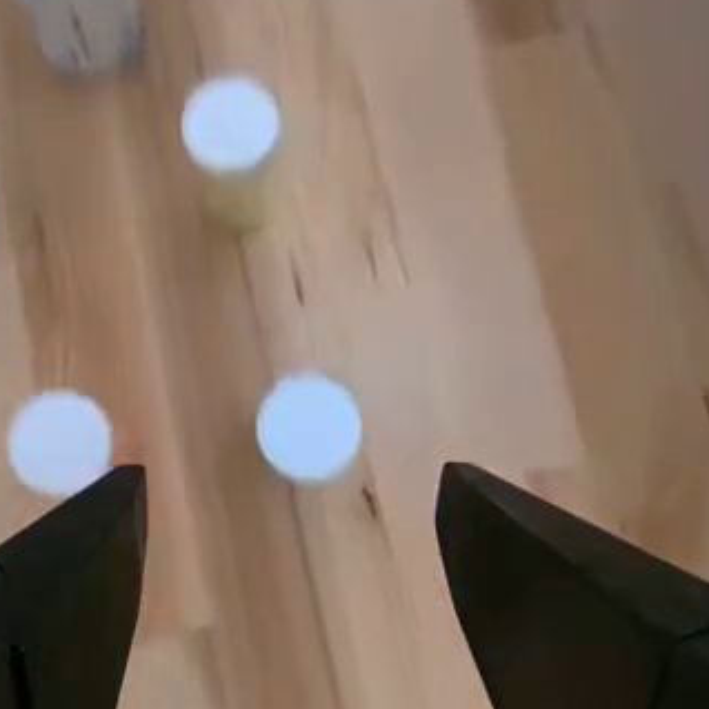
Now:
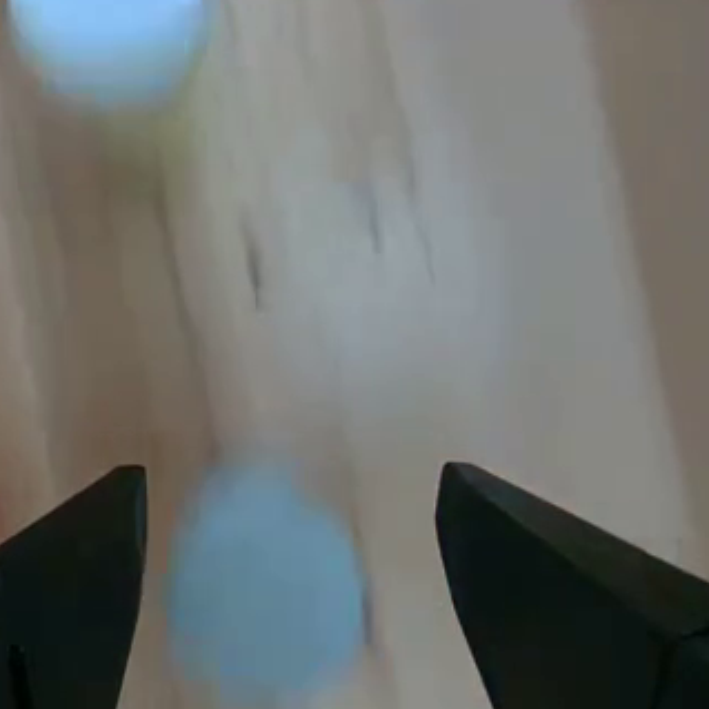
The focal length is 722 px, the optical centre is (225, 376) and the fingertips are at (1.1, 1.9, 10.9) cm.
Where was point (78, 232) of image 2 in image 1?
[190, 267]
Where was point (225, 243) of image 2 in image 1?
[281, 273]
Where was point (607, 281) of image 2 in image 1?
[525, 296]
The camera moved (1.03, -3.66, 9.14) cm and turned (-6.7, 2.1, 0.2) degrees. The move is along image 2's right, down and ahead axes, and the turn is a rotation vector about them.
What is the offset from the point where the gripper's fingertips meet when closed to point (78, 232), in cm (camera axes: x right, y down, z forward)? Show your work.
Same point in image 1: (190, 267)
Lens distortion: small
With the camera's turn undone = (190, 267) rotated by (6.7, -2.1, -0.2) degrees = (162, 178)
Disparity in x = 162 - 78 = 84 px
Pixels from centre = 162 - 225 = -63 px
Depth = (focal length * move right - pixels from centre * move ahead) / disparity = (722 * 1.03 - (-63) * 9.14) / 84 = (743.66 - (-575.82)) / 84 = 1319.48 / 84 = 15.7 cm
Right of the camera = (x - centre x) * depth / focal length = (78 - 225) * 15.7 / 722 = -3.2 cm
Down from the camera = (y - centre y) * depth / focal length = (232 - 376) * 15.7 / 722 = -3.1 cm
From the fingertips = (right, down, depth) - fingertips = (-3.2, -3.1, 15.7) - (1.1, 1.9, 10.9) = (-4.3, -5.0, 4.8) cm
If I closed now, would that point be between the fingertips? no
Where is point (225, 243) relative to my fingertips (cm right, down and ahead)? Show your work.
Same point in image 1: (281, 273)
Lens distortion: small
With the camera's turn undone = (281, 273) rotated by (6.7, -2.1, -0.2) degrees = (255, 185)
Disparity in y = 185 - 243 = -58 px
Pixels from centre = 185 - 376 = -191 px
Depth = (focal length * move down - pixels from centre * move ahead) / disparity = (722 * (-3.66) - (-191) * 9.14) / (-58) = (-2642.52 - (-1745.74)) / (-58) = -896.78 / (-58) = 15.5 cm
Right of the camera = (x - centre x) * depth / focal length = (225 - 225) * 15.5 / 722 = 0.0 cm
Down from the camera = (y - centre y) * depth / focal length = (243 - 376) * 15.5 / 722 = -2.9 cm
From the fingertips = (right, down, depth) - fingertips = (0.0, -2.9, 15.5) - (1.1, 1.9, 10.9) = (-1.1, -4.8, 4.6) cm
If I closed now, would that point be between the fingertips? no
